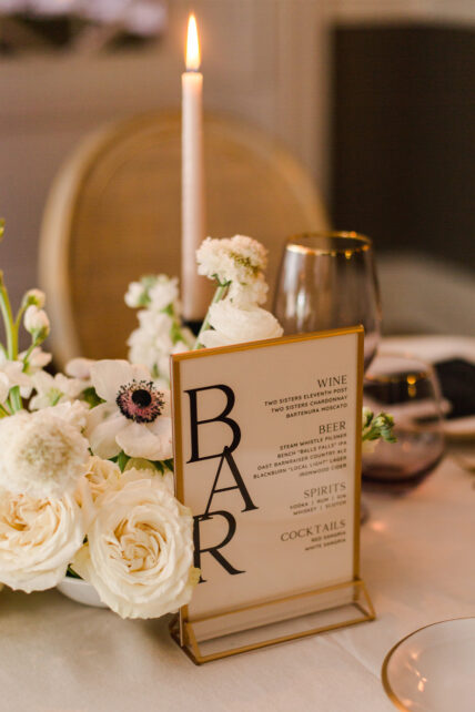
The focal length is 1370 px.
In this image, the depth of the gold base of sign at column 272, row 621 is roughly 88.4 centimeters.
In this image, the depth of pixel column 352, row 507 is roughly 89.6 centimeters.
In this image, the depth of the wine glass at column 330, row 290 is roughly 101.4 centimeters.
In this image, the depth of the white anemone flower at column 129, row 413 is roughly 84.5 centimeters.
